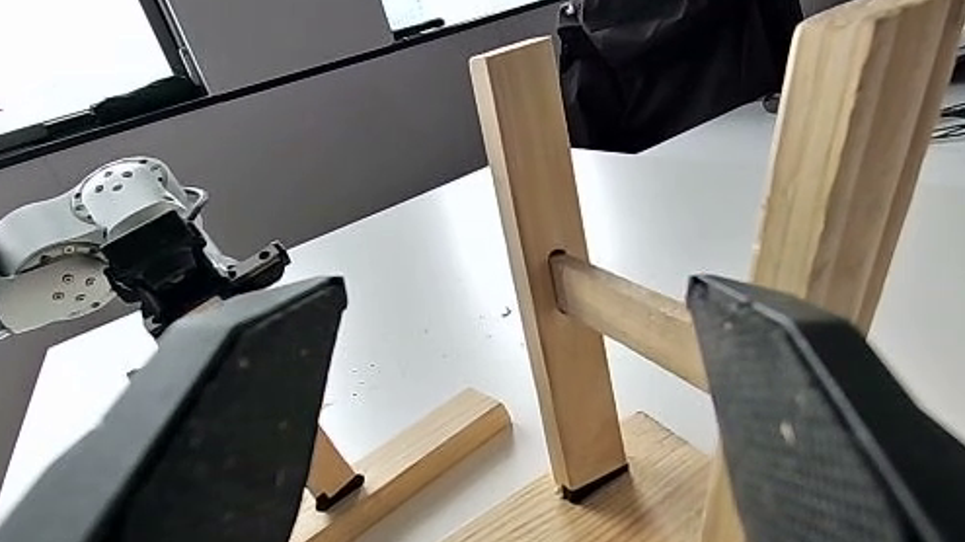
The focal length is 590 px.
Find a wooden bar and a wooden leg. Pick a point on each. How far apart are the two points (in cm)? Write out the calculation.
Wooden bar: at (615, 307), depth ~ 24.7 cm
Wooden leg: at (515, 78), depth ~ 26.2 cm
Offset across the image ~ 10.8 cm
Depth offset = 26.2 - 24.7 = 1.5 cm
Total distance = sqrt(offset across the image**2 + depth offset**2) = sqrt(10.8**2 + 1.5**2) = 10.9 cm
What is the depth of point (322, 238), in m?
0.853
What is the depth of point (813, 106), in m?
0.133
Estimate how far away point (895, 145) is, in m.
0.140
